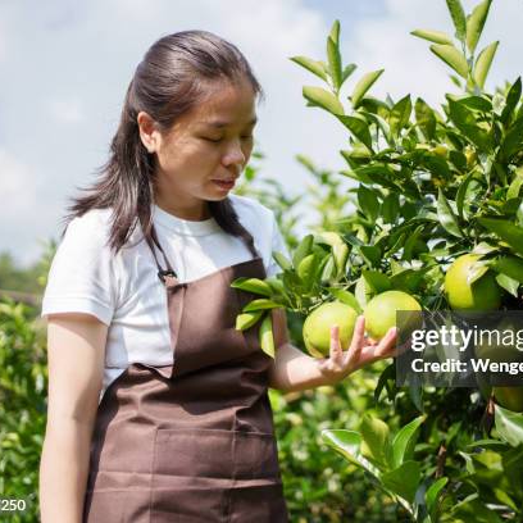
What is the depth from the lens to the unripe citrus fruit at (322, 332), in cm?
110.5
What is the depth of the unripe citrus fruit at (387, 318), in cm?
104.8
